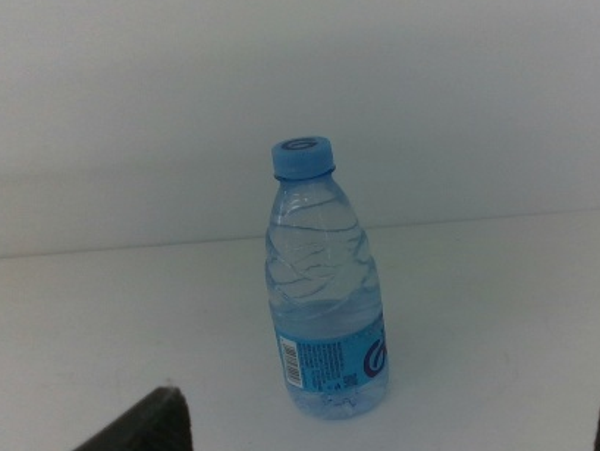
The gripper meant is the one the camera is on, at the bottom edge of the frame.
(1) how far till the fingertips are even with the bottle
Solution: Roughly 22.6 centimeters.
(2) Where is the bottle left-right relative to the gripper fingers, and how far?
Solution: Left: 2.3 centimeters.
